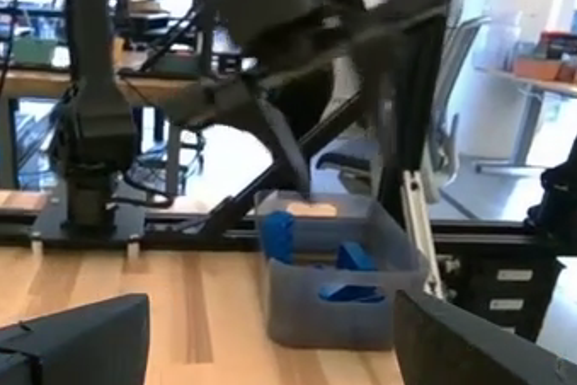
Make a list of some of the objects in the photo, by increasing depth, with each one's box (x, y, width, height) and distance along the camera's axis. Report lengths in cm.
- blue plastic object: [320, 284, 65, 19]; 46.7 cm
- clear plastic bin: [255, 192, 172, 159]; 47.5 cm
- blue plastic object: [337, 242, 39, 31]; 59.0 cm
- brown cardboard box: [512, 58, 51, 24]; 353.5 cm

